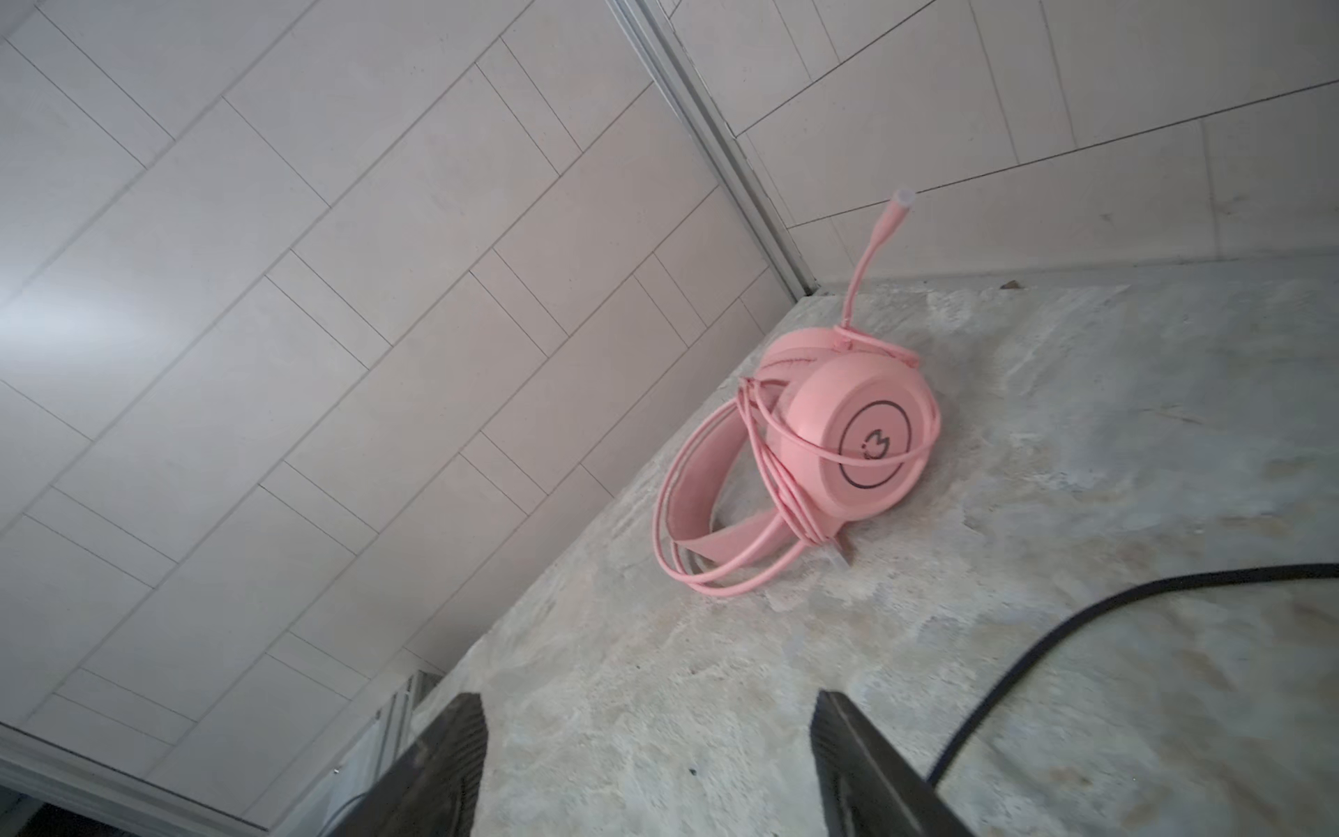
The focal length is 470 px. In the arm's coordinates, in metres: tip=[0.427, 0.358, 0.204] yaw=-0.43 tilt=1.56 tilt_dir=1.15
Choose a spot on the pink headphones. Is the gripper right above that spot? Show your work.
Pink headphones: pixel (835, 448)
Where the gripper would land: below the picture
Gap right in the picture ≈ 0.067 m
Gap up in the picture ≈ 0.183 m
Picture right, in the arm's axes = (cos(yaw), sin(yaw)) = (cos(-0.43), sin(-0.43)) = (0.909, -0.417)
Picture up, in the arm's axes = (-sin(yaw), cos(yaw)) = (0.417, 0.909)
Move = gap right × picture right + gap up × picture up = 0.067 × (0.909, -0.417) + 0.183 × (0.417, 0.909) = (0.137, 0.138) m
Goal = tip + move = (0.427, 0.358) + (0.137, 0.138) = (0.564, 0.496) m
Distance to move = √(0.137² + 0.138²) = 0.194 m
Lined up (within 0.02 m)? 0.194 ≥ 0.02, so no
